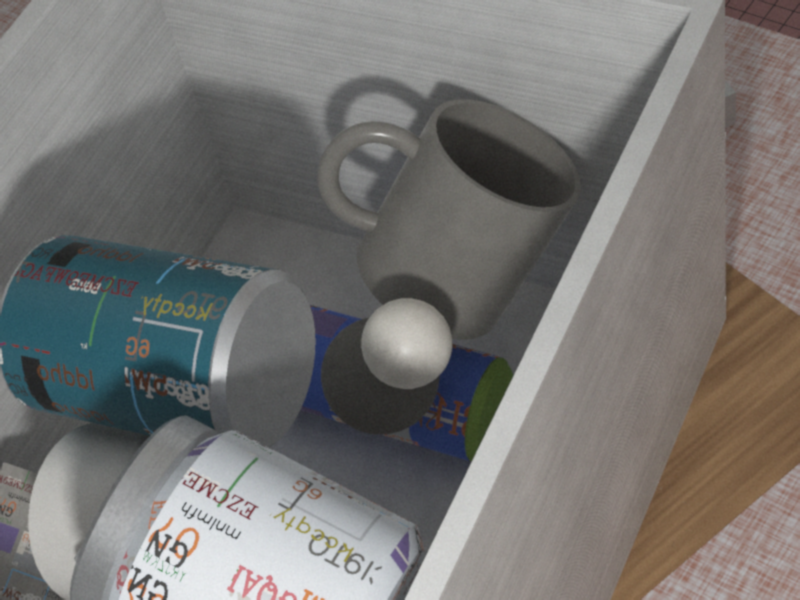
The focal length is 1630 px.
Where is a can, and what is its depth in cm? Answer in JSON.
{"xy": [155, 338], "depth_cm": 61.5}
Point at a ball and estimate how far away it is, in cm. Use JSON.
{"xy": [406, 343], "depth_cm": 69.8}
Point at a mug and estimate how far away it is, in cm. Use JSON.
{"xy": [453, 216], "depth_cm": 72.1}
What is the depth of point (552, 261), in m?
0.85
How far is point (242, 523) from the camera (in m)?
0.53
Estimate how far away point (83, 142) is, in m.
0.79
